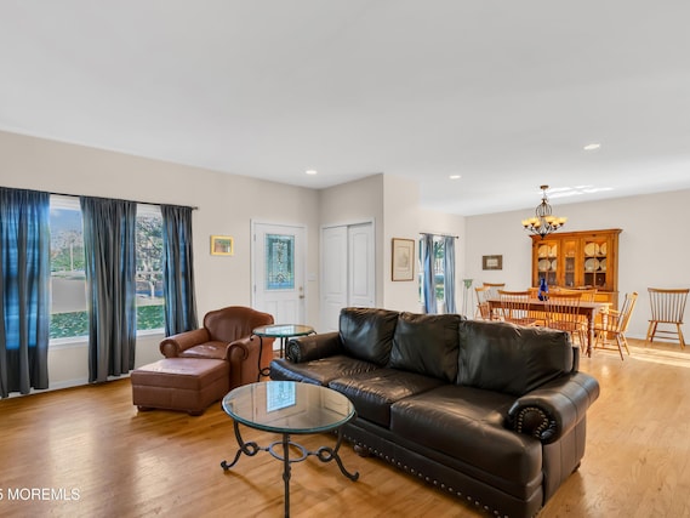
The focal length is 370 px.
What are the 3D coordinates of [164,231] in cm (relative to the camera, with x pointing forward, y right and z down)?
(453, -222, -34)

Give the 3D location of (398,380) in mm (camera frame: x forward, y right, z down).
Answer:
(2775, 403, 917)

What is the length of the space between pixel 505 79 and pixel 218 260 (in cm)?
398

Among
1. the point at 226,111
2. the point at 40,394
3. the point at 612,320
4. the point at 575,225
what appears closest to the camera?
the point at 226,111

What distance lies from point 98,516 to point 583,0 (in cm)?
360

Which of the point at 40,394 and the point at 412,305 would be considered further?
the point at 412,305

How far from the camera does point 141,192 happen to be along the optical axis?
441 centimetres

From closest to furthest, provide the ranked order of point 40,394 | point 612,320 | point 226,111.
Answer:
point 226,111 < point 40,394 < point 612,320

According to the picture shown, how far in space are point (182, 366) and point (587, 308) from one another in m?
4.90

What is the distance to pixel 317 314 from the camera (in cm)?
604

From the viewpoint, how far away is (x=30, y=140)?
3728 mm

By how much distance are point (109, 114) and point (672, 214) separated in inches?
319

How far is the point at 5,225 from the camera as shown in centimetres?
356

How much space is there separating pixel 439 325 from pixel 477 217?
6.46 metres

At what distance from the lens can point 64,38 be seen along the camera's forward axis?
6.86 feet

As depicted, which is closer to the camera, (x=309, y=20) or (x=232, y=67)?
(x=309, y=20)

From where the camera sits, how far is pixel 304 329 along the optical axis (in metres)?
3.71

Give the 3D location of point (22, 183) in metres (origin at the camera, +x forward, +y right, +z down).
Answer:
(3.69, -3.23, -0.75)

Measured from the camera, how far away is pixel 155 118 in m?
3.22

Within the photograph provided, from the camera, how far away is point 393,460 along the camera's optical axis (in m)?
2.35

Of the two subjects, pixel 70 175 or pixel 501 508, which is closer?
pixel 501 508

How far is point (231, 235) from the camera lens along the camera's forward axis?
512cm

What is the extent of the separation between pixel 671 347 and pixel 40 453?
8.00 metres
